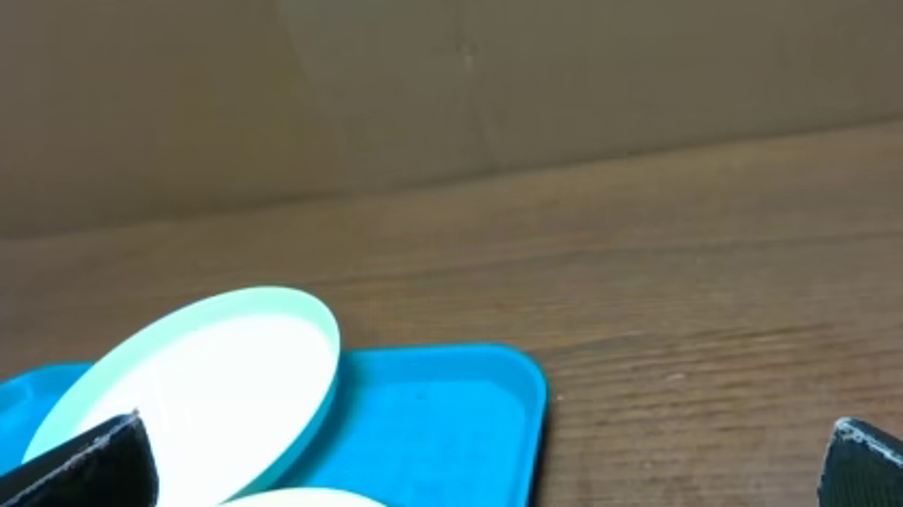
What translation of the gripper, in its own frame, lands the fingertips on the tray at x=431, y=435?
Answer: 2.9cm left, 19.3cm down and 20.9cm forward
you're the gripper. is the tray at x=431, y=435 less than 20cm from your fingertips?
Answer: no
